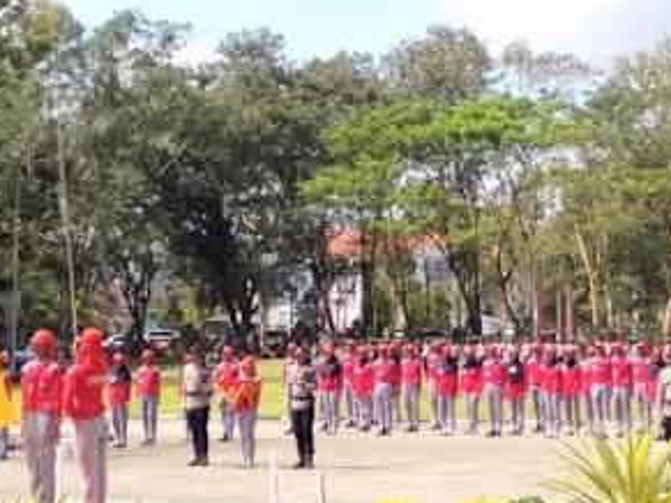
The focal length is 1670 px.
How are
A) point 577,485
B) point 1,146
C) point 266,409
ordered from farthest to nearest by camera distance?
point 1,146, point 266,409, point 577,485

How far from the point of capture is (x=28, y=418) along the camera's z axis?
17.5 metres

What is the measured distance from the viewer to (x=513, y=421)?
33.4 meters

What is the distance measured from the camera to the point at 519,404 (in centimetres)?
3190

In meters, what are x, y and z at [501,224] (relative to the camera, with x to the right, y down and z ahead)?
(5.80, -0.93, 58.34)

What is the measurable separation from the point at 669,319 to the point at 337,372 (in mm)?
29701

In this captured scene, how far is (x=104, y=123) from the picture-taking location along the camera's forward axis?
62702mm

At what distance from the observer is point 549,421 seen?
32.4 m

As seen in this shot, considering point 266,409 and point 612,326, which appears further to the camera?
point 612,326

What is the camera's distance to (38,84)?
62.0 metres

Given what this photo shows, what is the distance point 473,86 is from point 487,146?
27.8ft

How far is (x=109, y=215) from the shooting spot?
61442mm

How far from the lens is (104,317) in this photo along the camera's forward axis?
7695 centimetres

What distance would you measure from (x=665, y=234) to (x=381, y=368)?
3171 centimetres

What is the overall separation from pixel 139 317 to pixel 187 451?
39.4 meters

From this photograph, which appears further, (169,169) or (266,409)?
(169,169)

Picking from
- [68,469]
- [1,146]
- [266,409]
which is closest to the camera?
[68,469]

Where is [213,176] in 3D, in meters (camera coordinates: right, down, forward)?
(-4.79, -2.95, 65.96)

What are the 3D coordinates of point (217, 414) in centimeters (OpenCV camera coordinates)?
(-267, 370, 3837)

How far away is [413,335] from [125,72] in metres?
15.8

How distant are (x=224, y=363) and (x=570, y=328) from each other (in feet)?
135

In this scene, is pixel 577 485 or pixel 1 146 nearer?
pixel 577 485

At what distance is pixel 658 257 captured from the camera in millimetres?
62903
